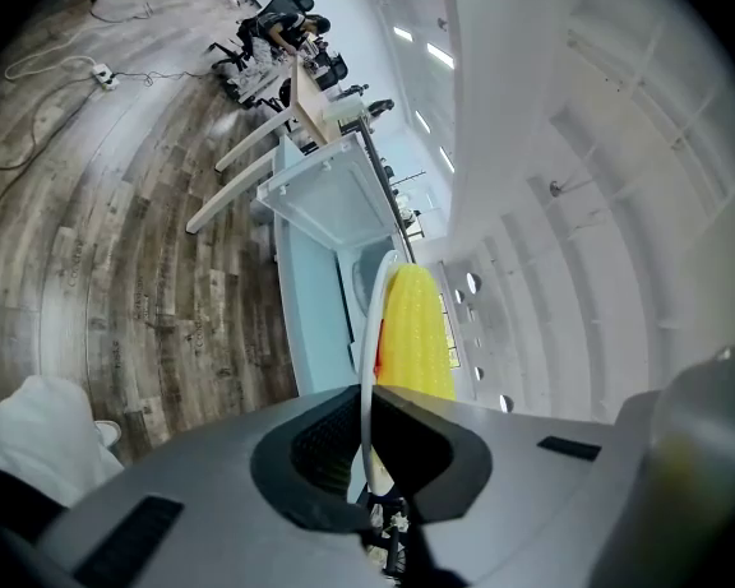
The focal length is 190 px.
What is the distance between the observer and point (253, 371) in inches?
38.89

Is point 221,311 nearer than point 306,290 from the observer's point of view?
No

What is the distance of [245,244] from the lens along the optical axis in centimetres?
117.6

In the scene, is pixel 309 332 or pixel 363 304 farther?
pixel 363 304

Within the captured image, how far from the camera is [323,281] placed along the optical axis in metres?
0.575

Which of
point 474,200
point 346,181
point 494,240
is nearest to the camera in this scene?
point 346,181

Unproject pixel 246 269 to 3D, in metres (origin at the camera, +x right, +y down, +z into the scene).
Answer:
(-0.791, -0.162, 1.145)

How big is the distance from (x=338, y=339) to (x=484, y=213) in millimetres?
4943

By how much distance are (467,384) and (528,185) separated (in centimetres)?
579.1

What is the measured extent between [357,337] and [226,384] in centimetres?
79.2

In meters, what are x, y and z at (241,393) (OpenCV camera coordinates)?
(-0.685, 0.542, 0.871)

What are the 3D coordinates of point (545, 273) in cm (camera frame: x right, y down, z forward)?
(374.5, -44.8, 322.2)

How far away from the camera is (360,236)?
61.6 cm

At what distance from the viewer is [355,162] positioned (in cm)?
32.5

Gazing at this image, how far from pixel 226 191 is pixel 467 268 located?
22.512 feet

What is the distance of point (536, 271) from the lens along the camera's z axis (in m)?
3.513

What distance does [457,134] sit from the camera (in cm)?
209.3

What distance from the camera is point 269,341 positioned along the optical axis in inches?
46.62

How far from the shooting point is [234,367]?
2.890ft

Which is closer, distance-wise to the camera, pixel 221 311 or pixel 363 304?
pixel 363 304

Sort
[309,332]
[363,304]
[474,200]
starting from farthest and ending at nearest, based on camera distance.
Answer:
[474,200] > [363,304] > [309,332]

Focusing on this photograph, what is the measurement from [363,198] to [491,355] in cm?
649.2

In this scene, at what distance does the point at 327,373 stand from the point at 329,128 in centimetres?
169.5
